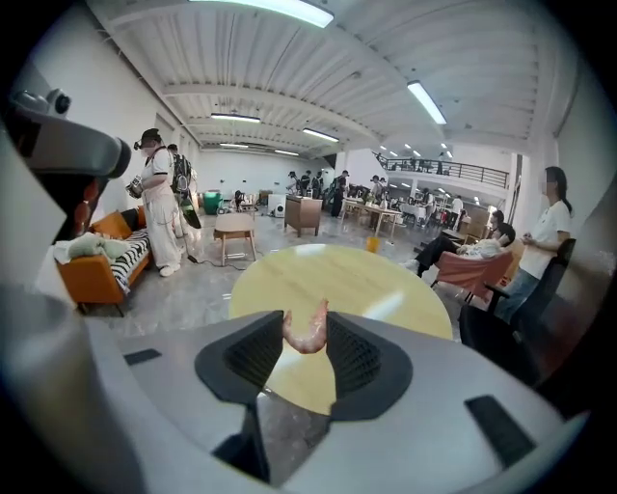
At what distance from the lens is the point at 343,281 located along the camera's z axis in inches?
16.49

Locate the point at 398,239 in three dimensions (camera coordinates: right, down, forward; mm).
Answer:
(2255, -56, 3245)

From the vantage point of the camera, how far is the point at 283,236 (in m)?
2.847

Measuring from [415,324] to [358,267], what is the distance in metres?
0.261

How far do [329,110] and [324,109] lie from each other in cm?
12.4

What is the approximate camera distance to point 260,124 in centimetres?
363.2

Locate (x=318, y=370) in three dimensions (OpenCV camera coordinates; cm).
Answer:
(1.8, 20.2, 18.6)

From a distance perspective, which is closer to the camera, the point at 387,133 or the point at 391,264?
the point at 391,264

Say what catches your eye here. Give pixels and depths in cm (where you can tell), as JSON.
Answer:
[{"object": "table", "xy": [346, 281], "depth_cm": 42.0}, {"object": "shrimp", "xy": [307, 343]}]

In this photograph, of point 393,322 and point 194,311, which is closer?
point 393,322

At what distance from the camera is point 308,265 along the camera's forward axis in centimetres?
48.8

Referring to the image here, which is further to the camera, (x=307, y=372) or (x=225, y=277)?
(x=225, y=277)

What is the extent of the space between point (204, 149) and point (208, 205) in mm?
3326

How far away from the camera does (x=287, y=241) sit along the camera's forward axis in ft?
8.641

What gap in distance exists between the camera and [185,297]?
1.084 metres

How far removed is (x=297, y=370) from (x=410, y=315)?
288 mm

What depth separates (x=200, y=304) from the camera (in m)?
1.062

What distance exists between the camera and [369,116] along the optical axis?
2.572 m
